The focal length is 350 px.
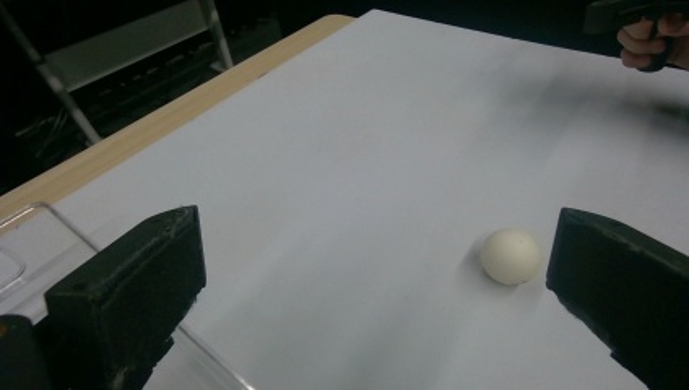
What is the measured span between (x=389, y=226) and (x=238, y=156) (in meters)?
0.18

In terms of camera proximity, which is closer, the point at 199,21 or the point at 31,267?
the point at 31,267

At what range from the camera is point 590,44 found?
0.51 m

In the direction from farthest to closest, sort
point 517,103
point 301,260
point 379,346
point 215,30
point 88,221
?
point 215,30 → point 517,103 → point 88,221 → point 301,260 → point 379,346

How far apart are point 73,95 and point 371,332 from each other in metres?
1.81

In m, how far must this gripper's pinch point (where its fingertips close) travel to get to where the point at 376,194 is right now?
0.21

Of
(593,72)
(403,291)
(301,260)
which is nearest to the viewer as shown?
(403,291)

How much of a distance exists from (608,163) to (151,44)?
1.87 metres

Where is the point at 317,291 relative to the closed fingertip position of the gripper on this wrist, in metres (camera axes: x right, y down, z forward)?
(-0.029, 0.066, 0.149)

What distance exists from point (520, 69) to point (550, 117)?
109mm

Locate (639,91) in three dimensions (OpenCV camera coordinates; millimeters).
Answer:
(350, -121, 412)

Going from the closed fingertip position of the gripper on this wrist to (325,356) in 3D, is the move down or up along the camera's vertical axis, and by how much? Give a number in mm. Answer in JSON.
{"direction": "down", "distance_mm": 99}

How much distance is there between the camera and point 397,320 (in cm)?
24.3

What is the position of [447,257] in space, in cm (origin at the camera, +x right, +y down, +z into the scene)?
(8.2, 5.0, 27.4)

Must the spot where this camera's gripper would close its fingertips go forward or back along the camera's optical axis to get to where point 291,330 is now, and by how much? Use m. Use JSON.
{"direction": "forward", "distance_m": 0.129}

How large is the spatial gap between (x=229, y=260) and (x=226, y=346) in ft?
0.23

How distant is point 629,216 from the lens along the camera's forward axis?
0.29 m

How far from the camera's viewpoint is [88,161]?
1.299 ft

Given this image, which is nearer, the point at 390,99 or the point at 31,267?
the point at 31,267

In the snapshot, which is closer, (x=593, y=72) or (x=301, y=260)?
(x=301, y=260)

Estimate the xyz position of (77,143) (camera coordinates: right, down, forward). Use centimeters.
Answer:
(-110.6, -21.0, 145.3)

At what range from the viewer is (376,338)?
0.23 meters

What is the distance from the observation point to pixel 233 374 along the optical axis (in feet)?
0.73

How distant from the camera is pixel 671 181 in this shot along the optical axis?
315mm

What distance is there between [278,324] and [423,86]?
0.34 metres

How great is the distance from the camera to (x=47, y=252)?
299 mm

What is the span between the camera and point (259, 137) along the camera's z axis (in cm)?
39.2
